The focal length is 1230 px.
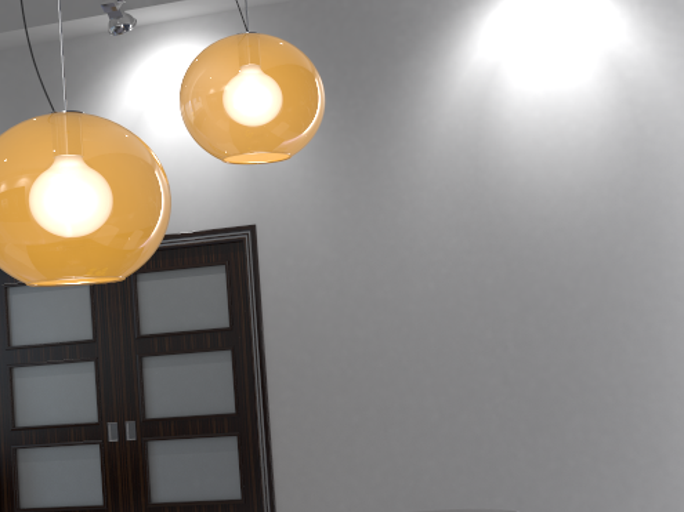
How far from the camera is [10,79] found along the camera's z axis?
276 inches

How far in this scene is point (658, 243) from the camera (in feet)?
18.6

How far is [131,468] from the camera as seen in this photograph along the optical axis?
665 cm

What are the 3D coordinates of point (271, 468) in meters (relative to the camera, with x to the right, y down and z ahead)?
(-0.36, 1.09, 6.32)

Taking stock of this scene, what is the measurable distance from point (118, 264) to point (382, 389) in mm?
4028

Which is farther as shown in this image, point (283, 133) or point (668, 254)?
point (668, 254)

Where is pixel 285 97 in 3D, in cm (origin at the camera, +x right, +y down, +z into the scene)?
(-13, -38, 292)

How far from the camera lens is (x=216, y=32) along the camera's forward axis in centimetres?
656

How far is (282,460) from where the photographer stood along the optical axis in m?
6.31

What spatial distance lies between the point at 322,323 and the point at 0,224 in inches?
164

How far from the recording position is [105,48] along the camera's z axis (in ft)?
22.3

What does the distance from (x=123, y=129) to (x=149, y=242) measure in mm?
210

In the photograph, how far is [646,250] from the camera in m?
5.68

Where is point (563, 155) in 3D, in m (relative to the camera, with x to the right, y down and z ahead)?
(1.06, -0.49, 5.85)

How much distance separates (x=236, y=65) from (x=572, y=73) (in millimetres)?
3268

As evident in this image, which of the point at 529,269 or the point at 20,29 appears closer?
the point at 529,269

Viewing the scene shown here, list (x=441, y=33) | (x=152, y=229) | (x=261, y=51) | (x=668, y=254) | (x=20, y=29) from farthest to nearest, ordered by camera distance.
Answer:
(x=20, y=29) > (x=441, y=33) > (x=668, y=254) > (x=261, y=51) > (x=152, y=229)

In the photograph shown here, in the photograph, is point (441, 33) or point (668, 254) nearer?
point (668, 254)

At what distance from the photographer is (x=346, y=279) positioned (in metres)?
6.23

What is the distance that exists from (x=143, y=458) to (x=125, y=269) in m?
4.57

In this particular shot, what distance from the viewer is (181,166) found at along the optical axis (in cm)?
660

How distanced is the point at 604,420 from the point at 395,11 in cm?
228

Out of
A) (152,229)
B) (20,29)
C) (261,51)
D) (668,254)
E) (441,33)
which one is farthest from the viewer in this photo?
(20,29)
